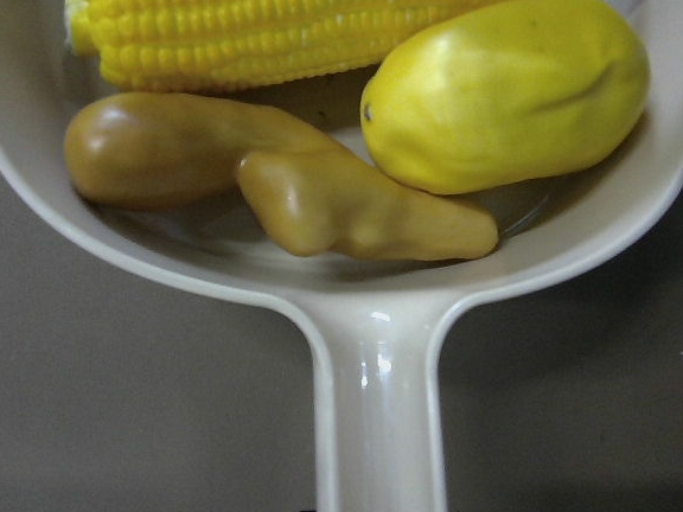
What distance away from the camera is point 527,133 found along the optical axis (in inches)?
6.90

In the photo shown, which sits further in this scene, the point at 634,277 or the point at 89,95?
the point at 634,277

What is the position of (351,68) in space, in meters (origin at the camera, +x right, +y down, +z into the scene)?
(0.003, -0.065, 0.190)

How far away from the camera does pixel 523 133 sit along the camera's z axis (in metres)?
0.17

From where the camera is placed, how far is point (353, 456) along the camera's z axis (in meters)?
0.14

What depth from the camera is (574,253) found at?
17.3cm

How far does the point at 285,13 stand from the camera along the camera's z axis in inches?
6.62

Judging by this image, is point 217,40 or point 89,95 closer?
point 217,40

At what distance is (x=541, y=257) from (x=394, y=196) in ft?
0.17

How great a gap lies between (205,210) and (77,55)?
68mm

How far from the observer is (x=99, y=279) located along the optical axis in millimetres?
206

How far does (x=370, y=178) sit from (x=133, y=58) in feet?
0.27

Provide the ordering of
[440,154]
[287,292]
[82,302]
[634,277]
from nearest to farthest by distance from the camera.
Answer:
[287,292]
[440,154]
[82,302]
[634,277]

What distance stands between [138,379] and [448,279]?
0.396 ft

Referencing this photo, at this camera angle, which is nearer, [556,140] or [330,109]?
[556,140]

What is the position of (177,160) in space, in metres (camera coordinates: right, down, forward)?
(-0.050, -0.029, 0.169)

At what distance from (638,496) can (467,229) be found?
136mm

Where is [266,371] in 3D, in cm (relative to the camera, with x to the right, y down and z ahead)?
(-2.9, 4.4, 21.2)

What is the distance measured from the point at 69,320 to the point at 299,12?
0.451 ft

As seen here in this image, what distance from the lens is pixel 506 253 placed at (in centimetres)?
19.6

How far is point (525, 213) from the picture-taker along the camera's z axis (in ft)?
0.71

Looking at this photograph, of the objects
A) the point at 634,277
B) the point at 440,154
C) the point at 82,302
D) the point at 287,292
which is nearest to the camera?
the point at 287,292

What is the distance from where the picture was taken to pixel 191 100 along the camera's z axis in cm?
17.5
